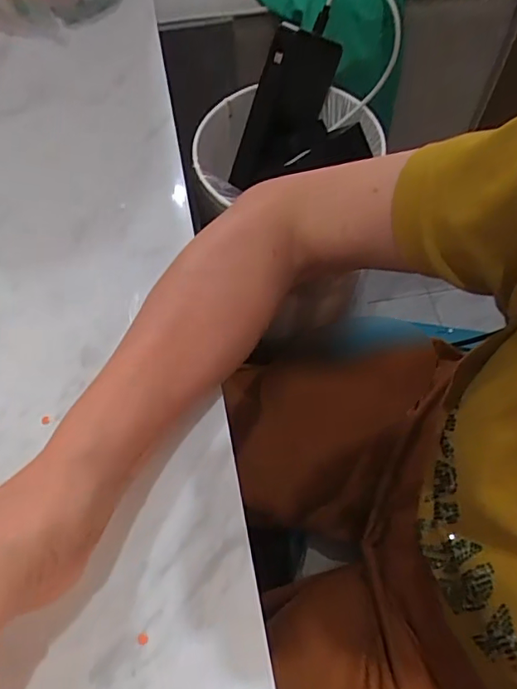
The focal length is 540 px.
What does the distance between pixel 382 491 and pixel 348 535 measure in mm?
57

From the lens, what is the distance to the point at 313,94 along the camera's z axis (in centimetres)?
47.7

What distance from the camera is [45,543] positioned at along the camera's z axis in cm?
21.1

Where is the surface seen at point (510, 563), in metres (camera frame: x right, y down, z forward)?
(0.132, 0.115, 0.281)

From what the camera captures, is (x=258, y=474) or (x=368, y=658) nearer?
(x=368, y=658)

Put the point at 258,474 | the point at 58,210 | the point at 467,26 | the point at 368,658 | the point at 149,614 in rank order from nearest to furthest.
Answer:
the point at 149,614 → the point at 58,210 → the point at 368,658 → the point at 258,474 → the point at 467,26

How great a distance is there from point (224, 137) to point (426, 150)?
0.841ft

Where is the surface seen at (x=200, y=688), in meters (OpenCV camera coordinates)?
(-0.029, 0.171, 0.267)

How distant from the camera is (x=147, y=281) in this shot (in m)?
0.38

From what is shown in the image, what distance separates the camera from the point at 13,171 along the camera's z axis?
0.42 meters

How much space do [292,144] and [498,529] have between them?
0.36 metres

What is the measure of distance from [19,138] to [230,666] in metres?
0.41

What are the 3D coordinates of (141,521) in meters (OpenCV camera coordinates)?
(-0.066, 0.099, 0.300)

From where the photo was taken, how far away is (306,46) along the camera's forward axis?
1.461ft

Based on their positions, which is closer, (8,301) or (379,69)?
(8,301)

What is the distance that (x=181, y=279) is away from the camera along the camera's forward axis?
30.9 cm

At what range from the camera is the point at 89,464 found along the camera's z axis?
235mm

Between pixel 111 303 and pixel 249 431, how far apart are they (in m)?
0.22

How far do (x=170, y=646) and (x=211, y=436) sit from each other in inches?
4.47

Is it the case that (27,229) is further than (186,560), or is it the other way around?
(27,229)

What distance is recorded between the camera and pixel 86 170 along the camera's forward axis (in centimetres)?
42.6

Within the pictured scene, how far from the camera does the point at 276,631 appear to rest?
0.50 meters

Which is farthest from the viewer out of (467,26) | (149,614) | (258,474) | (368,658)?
(467,26)
